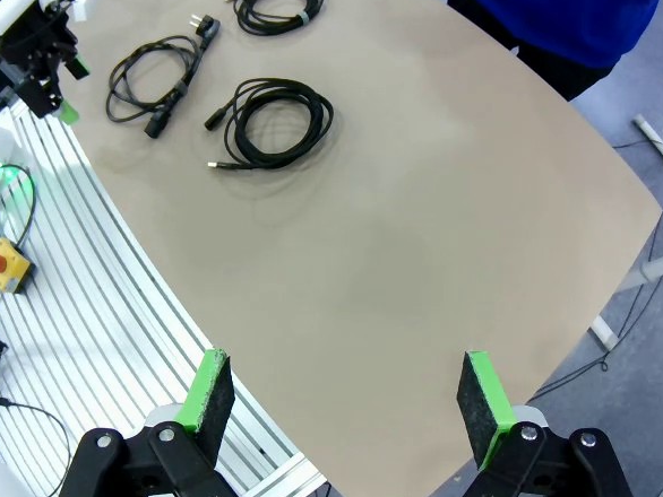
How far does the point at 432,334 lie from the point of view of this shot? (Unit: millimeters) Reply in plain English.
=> The distance between the lens and the point at 432,334 is 445 mm.
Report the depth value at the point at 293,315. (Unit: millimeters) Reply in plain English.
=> In this image, the depth of the point at 293,315 is roughly 456 mm.
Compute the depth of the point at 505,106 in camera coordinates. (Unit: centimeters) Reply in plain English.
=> From where the picture was taken, the point at 505,106 is about 52.2 cm away.
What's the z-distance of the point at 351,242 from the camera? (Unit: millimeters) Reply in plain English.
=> The camera sees the point at 351,242 at a depth of 477 mm.
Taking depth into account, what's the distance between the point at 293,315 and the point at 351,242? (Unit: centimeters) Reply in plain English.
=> Straight-line distance, the point at 293,315 to the point at 351,242: 10.8 cm.
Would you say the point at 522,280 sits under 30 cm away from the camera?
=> No
